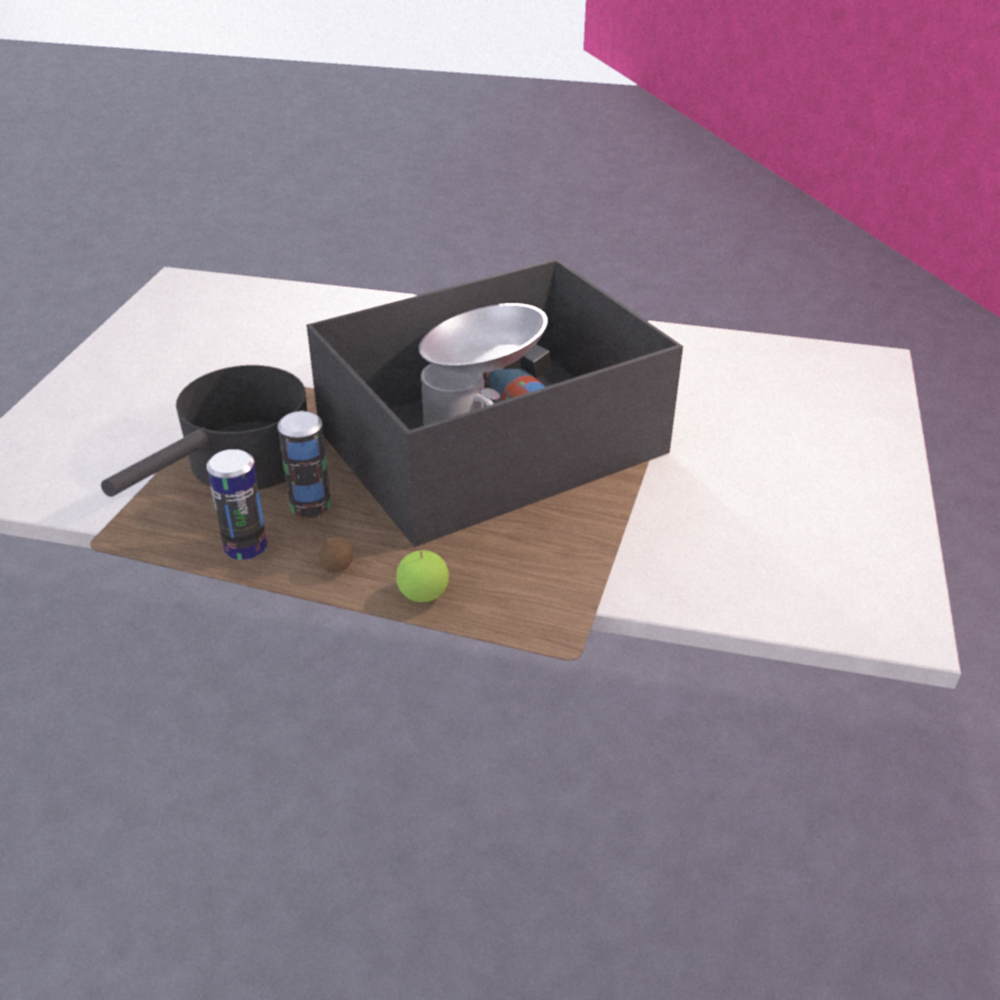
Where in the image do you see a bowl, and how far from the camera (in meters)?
[484, 338], 1.495 meters

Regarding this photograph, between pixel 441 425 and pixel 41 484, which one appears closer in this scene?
pixel 441 425

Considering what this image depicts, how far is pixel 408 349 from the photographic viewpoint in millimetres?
1513

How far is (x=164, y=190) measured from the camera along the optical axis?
425.9cm

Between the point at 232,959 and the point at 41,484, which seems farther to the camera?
the point at 232,959

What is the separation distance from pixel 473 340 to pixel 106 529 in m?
0.55

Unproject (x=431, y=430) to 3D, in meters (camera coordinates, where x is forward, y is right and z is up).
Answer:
(1.222, -0.079, 0.080)

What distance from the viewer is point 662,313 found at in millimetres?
3461

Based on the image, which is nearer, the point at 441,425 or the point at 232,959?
the point at 441,425

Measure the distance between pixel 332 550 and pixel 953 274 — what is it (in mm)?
3048

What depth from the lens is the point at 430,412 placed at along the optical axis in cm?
143.9

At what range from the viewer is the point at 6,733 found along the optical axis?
6.821 ft

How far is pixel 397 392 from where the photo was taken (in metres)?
1.54

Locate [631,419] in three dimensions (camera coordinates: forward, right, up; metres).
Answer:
(1.393, 0.173, 0.106)

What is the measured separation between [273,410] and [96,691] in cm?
97.7

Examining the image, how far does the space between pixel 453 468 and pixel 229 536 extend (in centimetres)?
28.0

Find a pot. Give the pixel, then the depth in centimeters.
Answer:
(226, 411), 149.8 centimeters

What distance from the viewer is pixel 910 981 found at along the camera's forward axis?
169.3 centimetres

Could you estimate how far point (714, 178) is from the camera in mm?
4392
